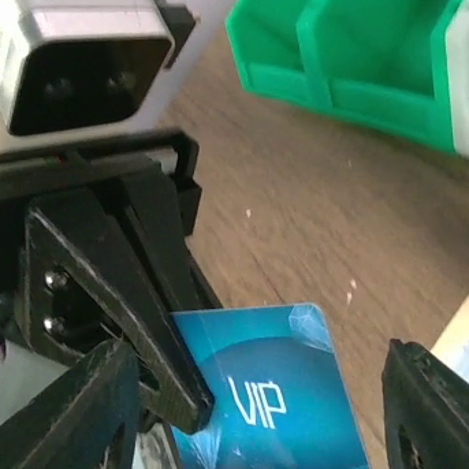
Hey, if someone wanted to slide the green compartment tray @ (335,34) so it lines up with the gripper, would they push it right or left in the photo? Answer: left
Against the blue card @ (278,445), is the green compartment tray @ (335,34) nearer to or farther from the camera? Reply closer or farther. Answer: farther
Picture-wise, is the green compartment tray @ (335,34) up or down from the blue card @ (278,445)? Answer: up
